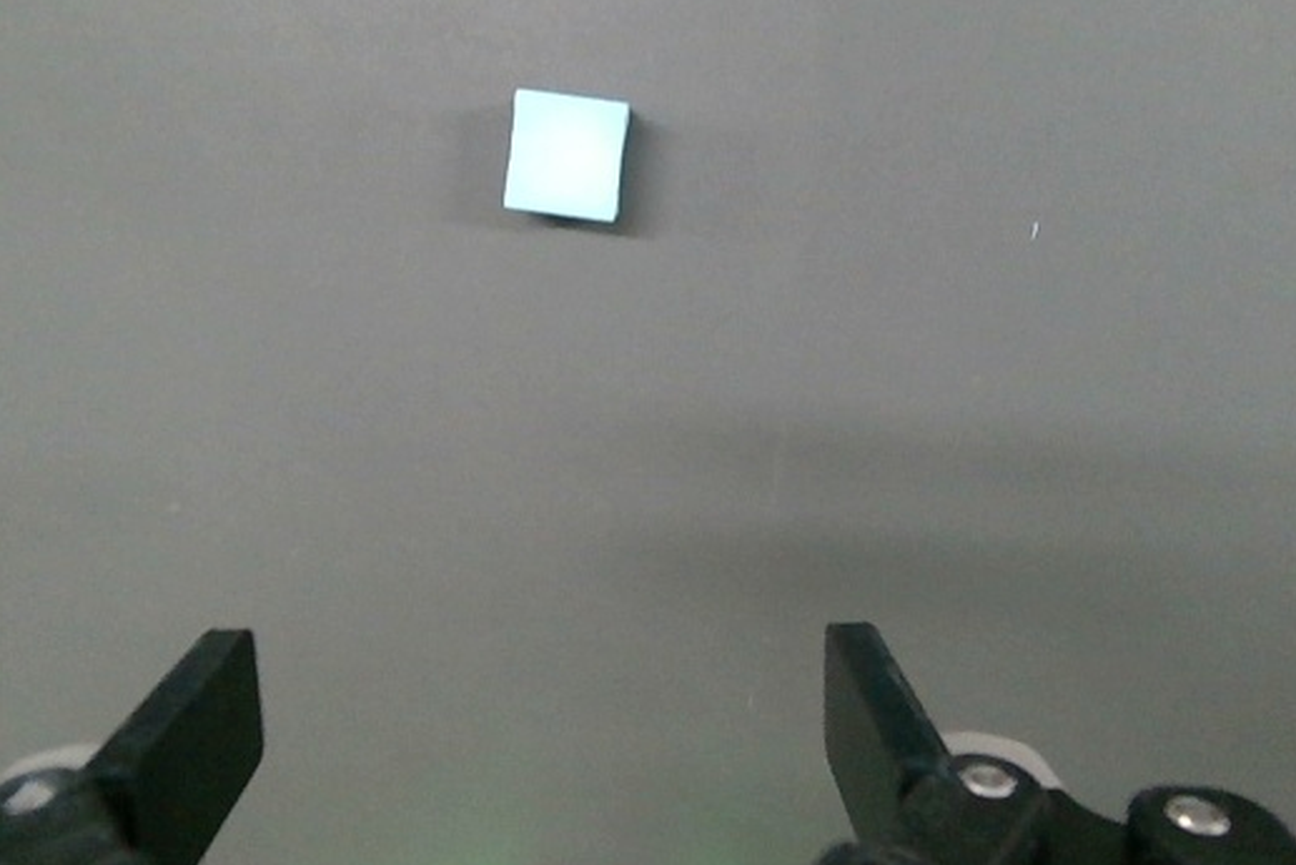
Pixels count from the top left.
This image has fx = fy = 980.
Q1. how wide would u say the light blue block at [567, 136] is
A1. 5.7 cm

